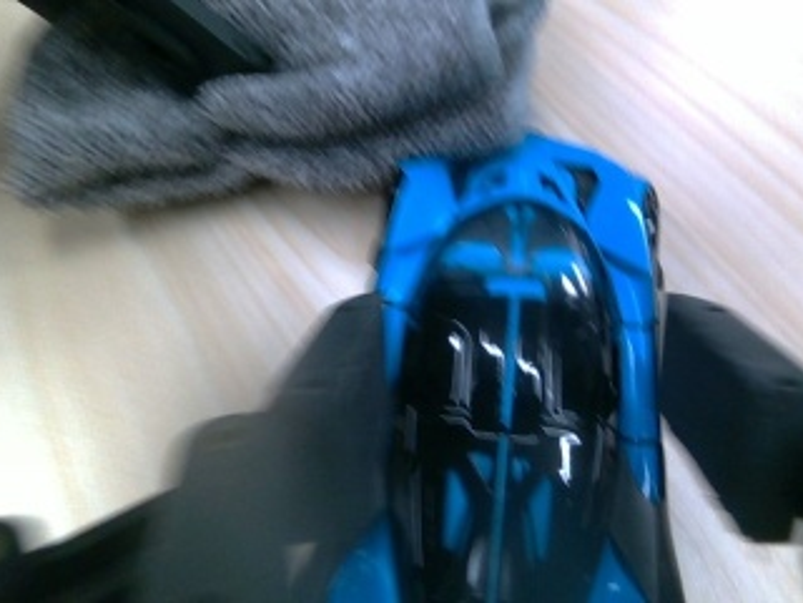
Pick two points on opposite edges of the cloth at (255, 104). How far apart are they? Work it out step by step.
Real span ~ 12.9 cm
Edges: (16, 104), (523, 104)
Apparent span = 523 - 16 = 507 px
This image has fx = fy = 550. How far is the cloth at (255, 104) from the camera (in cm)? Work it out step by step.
Distance from the camera = focal length * real span / apparent span = 550 * 12.9 / 507 = 14.0 cm
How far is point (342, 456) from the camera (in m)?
0.07
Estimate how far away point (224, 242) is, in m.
0.16
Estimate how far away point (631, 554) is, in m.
0.09
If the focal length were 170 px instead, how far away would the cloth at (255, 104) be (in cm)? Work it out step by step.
Distance from the camera = focal length * real span / apparent span = 170 * 12.9 / 507 = 4.3 cm
